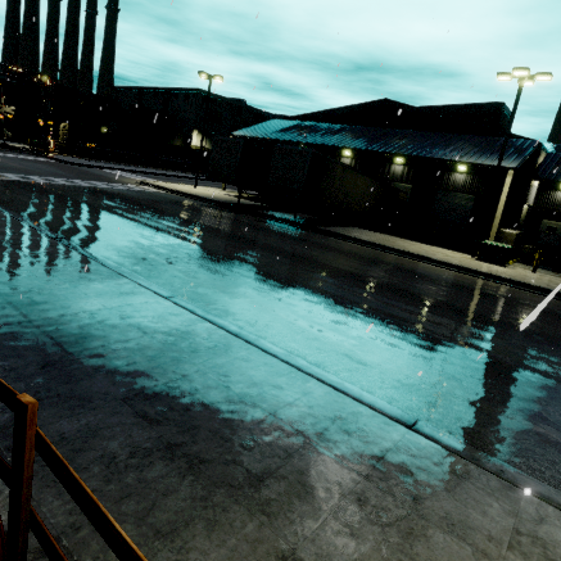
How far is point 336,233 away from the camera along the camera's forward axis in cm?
2333

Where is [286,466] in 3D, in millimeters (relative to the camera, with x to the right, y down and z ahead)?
(53, 1841, 4275)

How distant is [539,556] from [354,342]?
4920mm

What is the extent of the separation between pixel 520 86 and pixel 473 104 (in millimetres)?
10958

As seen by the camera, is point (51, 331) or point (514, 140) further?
point (514, 140)

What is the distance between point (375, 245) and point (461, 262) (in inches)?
167

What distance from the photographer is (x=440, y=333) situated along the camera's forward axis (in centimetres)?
1023

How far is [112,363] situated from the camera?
5.45 meters

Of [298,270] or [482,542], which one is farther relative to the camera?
[298,270]

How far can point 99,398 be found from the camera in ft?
15.4

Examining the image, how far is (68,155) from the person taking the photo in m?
50.3

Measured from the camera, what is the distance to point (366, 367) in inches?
296

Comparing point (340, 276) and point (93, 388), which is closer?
point (93, 388)

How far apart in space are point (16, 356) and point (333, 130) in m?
34.8

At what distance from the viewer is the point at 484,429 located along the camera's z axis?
6.28m

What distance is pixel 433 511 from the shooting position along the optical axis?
4112 millimetres

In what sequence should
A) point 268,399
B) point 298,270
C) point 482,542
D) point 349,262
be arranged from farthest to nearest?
point 349,262 → point 298,270 → point 268,399 → point 482,542

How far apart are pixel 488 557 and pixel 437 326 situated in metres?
7.37

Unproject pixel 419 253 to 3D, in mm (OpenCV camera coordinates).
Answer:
(7036, -1472, 21265)

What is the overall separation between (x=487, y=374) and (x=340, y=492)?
543 cm

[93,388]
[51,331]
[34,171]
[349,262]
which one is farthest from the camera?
[34,171]

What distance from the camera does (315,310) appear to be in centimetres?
1011

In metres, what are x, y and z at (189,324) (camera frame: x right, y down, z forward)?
(-1.60, 0.73, 7.17)
